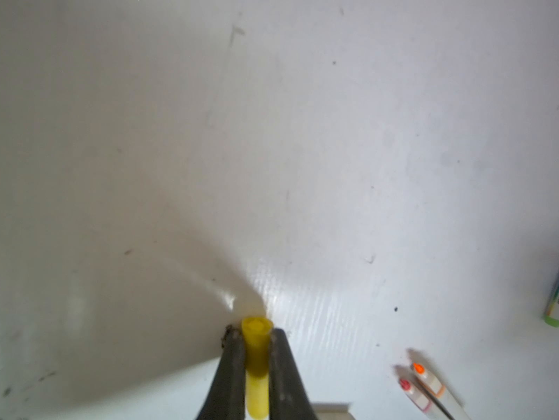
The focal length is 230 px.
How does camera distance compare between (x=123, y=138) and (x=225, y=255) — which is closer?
(x=123, y=138)

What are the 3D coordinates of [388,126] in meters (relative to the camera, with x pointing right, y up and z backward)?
(0.046, 0.033, -0.105)

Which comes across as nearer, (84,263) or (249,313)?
(84,263)

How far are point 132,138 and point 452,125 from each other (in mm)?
142

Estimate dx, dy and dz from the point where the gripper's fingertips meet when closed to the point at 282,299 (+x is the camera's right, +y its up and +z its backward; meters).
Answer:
(0.011, 0.014, -0.009)

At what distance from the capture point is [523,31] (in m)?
0.133

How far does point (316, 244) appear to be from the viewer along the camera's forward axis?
103mm

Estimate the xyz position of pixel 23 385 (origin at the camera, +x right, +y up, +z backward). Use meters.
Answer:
(-0.080, -0.051, -0.065)

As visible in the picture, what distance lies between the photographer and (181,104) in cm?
6.8

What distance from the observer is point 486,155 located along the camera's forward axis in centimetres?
14.2

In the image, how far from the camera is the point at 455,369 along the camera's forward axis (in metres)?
0.186

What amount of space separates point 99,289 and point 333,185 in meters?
0.091

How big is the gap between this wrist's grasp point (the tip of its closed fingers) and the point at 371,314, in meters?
0.067

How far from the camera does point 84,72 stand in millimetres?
56

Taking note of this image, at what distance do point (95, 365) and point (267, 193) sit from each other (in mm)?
81

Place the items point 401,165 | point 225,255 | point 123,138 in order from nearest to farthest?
1. point 123,138
2. point 225,255
3. point 401,165

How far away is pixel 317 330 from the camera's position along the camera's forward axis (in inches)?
4.54

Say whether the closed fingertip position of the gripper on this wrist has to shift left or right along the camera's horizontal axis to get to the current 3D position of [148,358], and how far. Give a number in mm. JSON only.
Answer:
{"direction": "left", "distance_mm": 38}

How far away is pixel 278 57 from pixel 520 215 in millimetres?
196

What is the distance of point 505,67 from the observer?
0.436 ft

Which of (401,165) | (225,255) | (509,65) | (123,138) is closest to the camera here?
(123,138)

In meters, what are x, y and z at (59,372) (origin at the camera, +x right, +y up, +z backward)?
(-0.071, -0.049, -0.069)

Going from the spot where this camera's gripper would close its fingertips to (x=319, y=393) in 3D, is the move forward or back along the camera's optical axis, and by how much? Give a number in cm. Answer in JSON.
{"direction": "forward", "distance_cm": 3.3}

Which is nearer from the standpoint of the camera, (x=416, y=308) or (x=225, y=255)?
(x=225, y=255)

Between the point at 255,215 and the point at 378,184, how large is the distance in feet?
0.192

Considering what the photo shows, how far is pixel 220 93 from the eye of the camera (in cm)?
7.2
